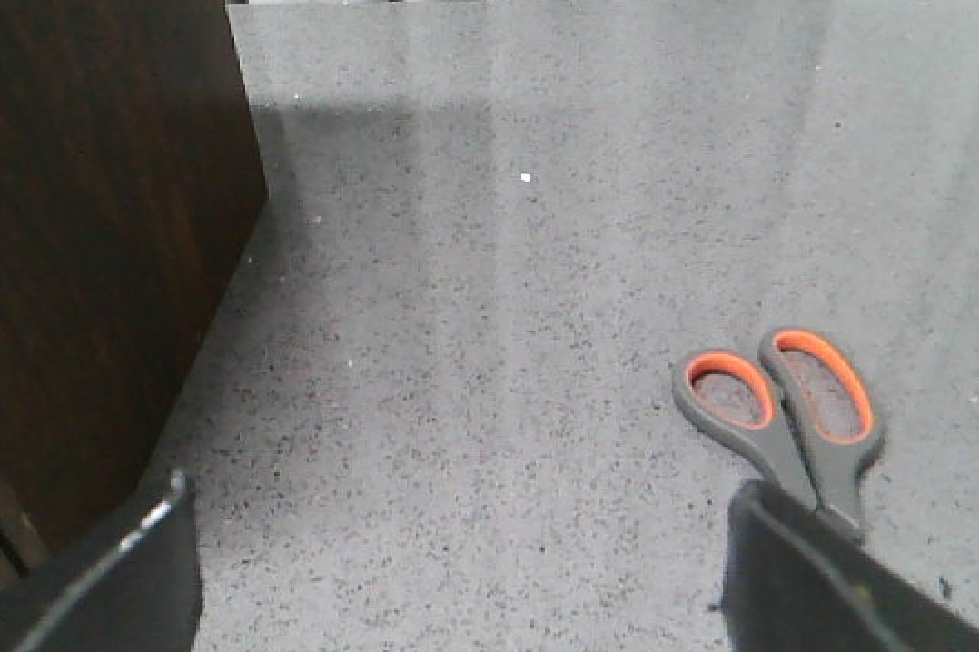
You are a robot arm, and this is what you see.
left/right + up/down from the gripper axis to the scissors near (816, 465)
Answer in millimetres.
right by 131 and down by 106
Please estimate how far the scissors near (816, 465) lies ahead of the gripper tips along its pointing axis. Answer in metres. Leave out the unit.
0.191
